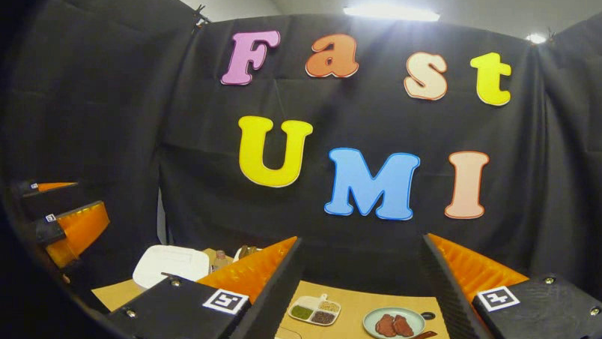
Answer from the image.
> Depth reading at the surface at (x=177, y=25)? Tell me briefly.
1.038 m from the camera.
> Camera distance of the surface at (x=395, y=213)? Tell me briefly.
Approximately 0.853 m.
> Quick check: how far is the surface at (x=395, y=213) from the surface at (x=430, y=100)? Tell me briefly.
Just about 0.535 m.
